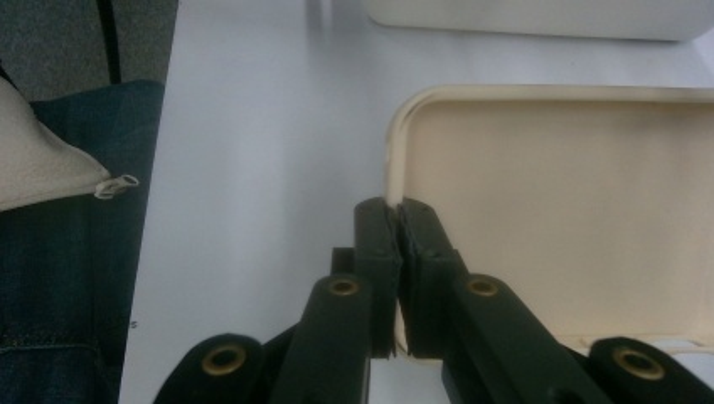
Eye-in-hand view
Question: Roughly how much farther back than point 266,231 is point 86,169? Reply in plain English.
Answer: Roughly 3.0 cm.

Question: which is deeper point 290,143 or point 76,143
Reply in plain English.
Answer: Point 76,143 sits farther back.

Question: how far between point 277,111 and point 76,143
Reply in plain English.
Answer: Looks like 14.1 cm.

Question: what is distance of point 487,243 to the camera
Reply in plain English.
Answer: Somewhere near 13.2 cm.

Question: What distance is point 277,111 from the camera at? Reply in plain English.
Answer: About 21.5 cm from the camera.

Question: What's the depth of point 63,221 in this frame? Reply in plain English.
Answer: Maybe 22.5 cm.

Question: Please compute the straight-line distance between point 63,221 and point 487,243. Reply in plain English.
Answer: About 24.7 cm.

